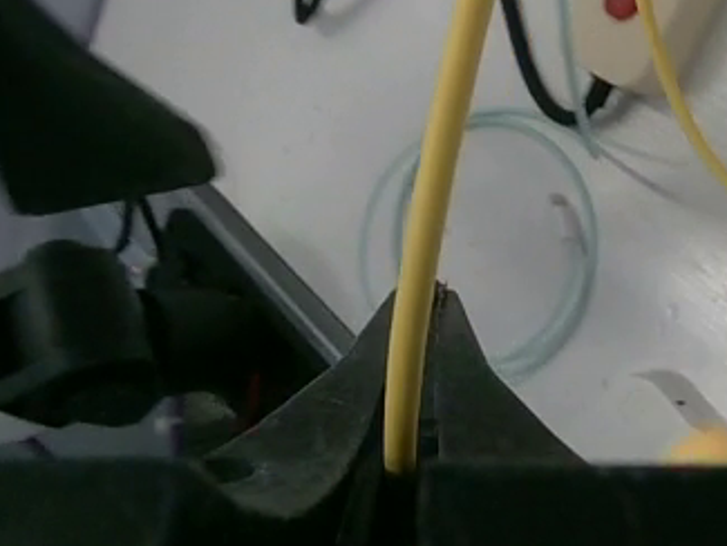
1. Work out how far pixel (285, 63) is from pixel (218, 128). Report lengths in centimetres.
7.6
2. Pixel (218, 128) and pixel (171, 475): which of them is farther from the lens?
pixel (218, 128)
3. the depth at pixel (285, 63)? Report lengths in centimetres.
52.6
4. Which object, pixel (667, 365) or pixel (70, 12), has more distance to the camera?
pixel (70, 12)
5. What's the distance from my viewpoint to pixel (388, 173)? Report lengths in centimetres.
46.3
